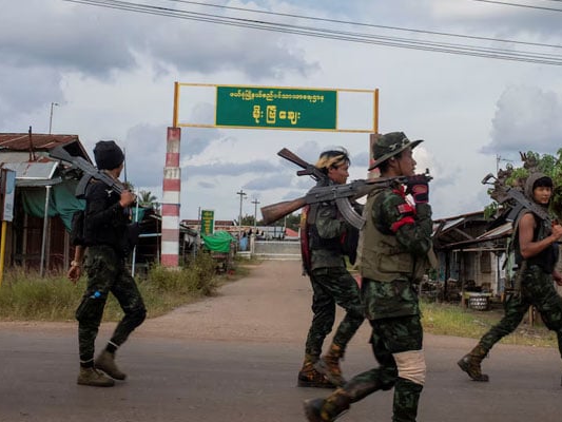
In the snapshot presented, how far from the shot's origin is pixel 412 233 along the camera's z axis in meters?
3.51

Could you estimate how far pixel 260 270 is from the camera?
32.4 meters

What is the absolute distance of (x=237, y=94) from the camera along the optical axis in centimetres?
1538

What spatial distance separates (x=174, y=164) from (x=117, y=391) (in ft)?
37.4

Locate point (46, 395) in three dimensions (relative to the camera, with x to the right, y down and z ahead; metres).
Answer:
(-1.74, 1.36, 4.76)

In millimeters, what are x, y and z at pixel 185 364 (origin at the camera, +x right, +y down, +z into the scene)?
(-939, 1501, 6316)

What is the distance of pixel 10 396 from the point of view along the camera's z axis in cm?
470

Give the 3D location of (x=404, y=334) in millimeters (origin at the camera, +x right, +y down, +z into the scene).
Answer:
(670, 673, 3540)

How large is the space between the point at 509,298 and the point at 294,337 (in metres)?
3.61

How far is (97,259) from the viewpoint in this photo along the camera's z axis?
16.7ft

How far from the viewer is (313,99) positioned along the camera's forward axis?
15443 millimetres

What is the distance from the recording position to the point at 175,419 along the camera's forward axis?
424 centimetres

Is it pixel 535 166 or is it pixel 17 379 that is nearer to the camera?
pixel 17 379

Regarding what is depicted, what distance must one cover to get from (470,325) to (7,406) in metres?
7.82

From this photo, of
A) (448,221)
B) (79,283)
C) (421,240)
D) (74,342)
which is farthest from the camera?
(448,221)

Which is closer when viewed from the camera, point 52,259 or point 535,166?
point 535,166

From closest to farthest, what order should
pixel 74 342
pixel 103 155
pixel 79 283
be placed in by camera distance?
1. pixel 103 155
2. pixel 74 342
3. pixel 79 283

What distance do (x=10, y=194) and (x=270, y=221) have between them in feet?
24.7

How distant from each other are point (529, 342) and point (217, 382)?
5238mm

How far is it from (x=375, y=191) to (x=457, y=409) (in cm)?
196

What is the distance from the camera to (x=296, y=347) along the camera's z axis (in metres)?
7.94

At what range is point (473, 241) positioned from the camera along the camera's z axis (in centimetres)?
1450

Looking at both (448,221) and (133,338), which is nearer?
(133,338)
